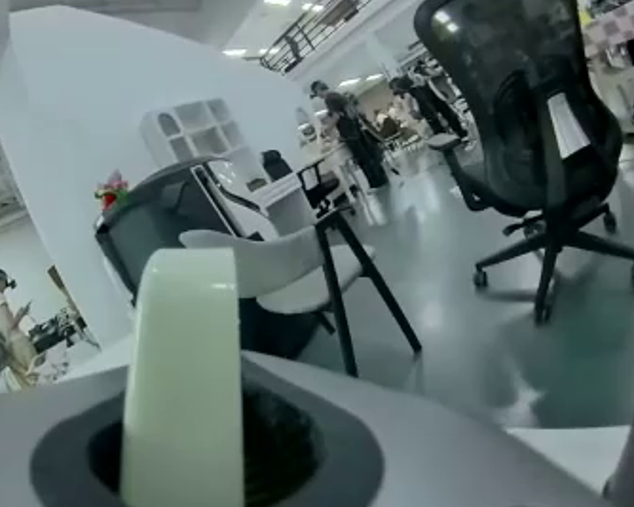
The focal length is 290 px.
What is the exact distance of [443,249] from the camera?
1.732m

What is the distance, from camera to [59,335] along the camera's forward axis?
1.584 metres

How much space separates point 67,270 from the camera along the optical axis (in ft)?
3.347

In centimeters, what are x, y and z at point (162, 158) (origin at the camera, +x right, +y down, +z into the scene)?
(-139.0, -87.2, 226.2)

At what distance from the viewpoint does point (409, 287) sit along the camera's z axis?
1.546m

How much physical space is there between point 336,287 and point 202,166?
817mm

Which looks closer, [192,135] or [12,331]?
[12,331]

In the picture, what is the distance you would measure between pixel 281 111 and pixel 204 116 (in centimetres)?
149.8

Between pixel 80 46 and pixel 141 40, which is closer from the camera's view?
pixel 80 46

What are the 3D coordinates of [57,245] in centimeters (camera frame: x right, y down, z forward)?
(-120.6, 0.3, 99.4)

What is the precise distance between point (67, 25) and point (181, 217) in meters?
2.911

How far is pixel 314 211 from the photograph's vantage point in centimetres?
327.7

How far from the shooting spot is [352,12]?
4.747 metres

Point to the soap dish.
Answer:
[183,418]

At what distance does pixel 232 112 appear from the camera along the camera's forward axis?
3047 mm

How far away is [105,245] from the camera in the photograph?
1189 millimetres

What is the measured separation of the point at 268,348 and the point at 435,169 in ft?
10.130

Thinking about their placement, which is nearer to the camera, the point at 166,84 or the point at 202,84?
the point at 166,84
